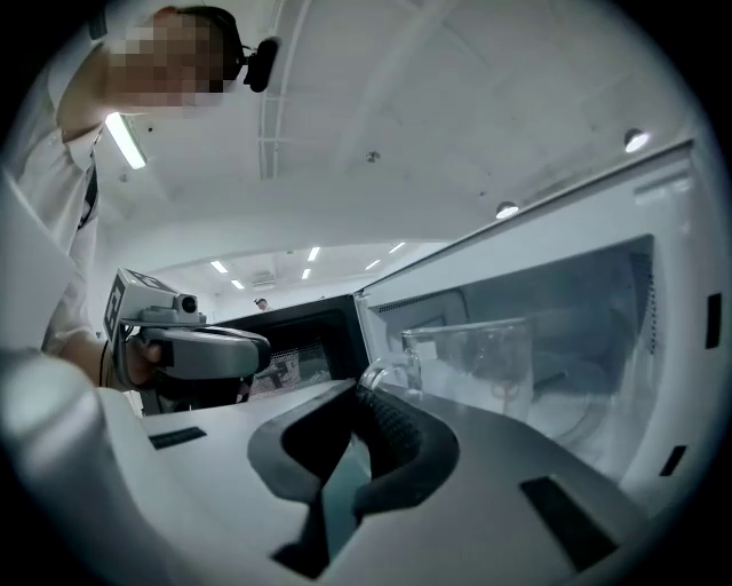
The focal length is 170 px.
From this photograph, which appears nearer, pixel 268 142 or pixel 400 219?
pixel 268 142

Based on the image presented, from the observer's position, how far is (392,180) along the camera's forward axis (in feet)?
9.636

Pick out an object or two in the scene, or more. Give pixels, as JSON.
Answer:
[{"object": "cup", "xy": [482, 362]}]

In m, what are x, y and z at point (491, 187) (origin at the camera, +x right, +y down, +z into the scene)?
(3.075, -2.579, 3.268)

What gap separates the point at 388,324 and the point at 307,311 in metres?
0.125

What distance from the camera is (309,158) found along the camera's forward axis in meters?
2.139

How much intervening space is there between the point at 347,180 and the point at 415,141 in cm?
130.0

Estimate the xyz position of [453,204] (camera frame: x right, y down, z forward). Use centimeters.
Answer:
(215.2, -215.7, 367.2)

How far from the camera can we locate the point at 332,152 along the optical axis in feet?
7.072

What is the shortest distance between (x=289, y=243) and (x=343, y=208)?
1037 millimetres

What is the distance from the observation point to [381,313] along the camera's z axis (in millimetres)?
260

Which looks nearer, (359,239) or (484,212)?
(359,239)

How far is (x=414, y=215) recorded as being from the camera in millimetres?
3228

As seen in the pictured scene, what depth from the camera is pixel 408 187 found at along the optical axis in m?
3.097

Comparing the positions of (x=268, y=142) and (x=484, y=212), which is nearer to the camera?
(x=268, y=142)

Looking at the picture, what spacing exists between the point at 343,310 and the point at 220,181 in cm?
305.7

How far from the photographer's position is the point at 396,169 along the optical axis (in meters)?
2.701

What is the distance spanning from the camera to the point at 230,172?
1732 millimetres
